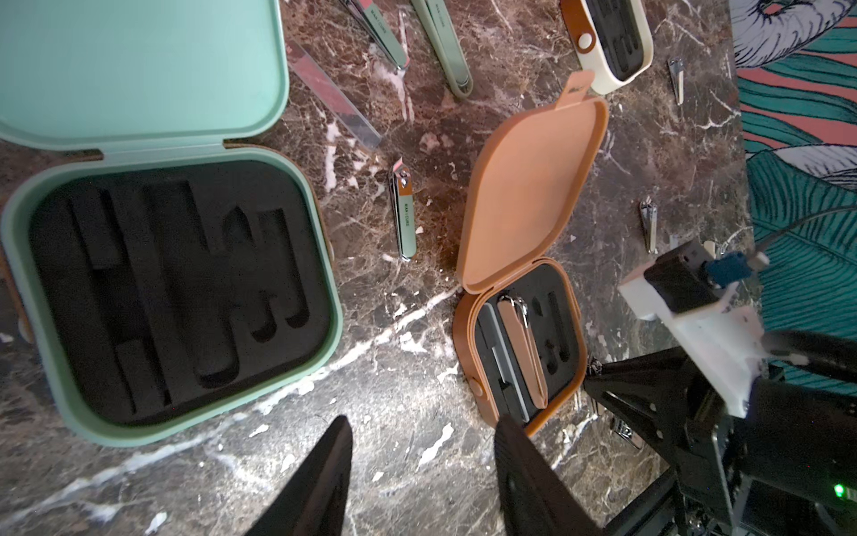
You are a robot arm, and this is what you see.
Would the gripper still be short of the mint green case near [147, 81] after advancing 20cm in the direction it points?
no
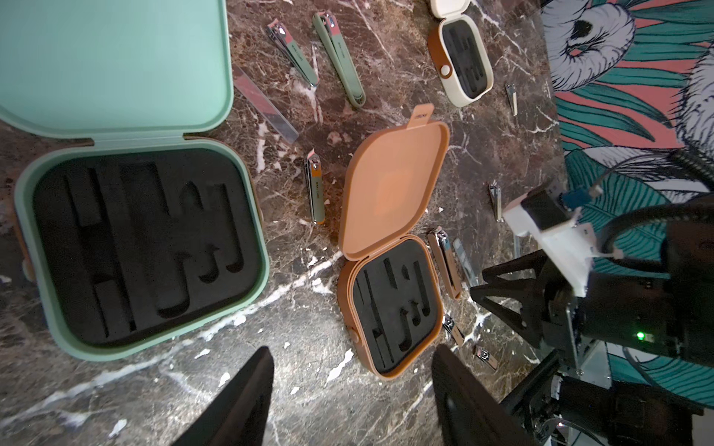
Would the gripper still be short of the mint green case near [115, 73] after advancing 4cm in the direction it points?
yes
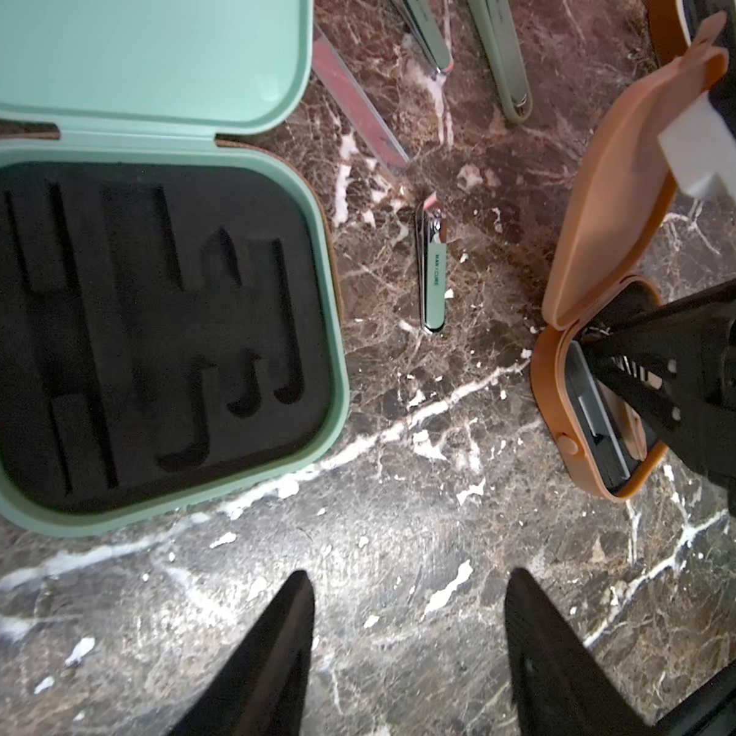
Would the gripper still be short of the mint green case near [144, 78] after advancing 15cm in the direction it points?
no
